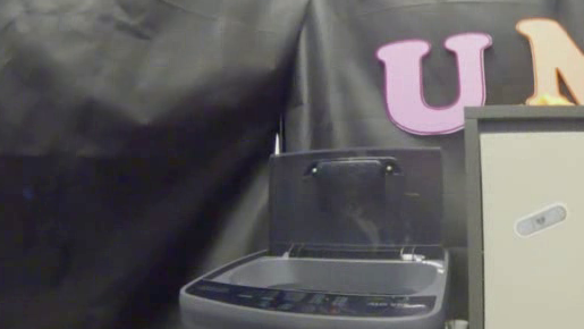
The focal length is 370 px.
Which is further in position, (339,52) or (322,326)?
(339,52)

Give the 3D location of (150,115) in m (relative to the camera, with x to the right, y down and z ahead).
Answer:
(-0.271, -0.104, 0.649)

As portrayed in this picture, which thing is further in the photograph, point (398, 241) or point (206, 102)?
point (206, 102)

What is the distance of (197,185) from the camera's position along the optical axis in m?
0.775

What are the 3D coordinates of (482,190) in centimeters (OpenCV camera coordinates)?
(18.4, 2.7, 32.7)

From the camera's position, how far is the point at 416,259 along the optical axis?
0.593m

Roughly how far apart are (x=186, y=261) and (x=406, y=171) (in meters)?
0.497

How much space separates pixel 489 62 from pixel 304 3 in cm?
57.0

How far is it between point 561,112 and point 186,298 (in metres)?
0.521

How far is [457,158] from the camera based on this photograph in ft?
2.703

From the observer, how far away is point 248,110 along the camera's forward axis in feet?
2.893

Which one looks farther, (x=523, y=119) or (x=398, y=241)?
(x=398, y=241)

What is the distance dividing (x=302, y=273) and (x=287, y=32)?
2.283 feet

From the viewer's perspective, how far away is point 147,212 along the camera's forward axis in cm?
66.8

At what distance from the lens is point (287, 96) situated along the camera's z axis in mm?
994

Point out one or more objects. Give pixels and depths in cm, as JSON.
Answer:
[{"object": "grey top-loading washing machine", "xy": [336, 325], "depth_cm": 37.1}]

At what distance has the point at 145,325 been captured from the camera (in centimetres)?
63.8

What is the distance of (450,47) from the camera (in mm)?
846
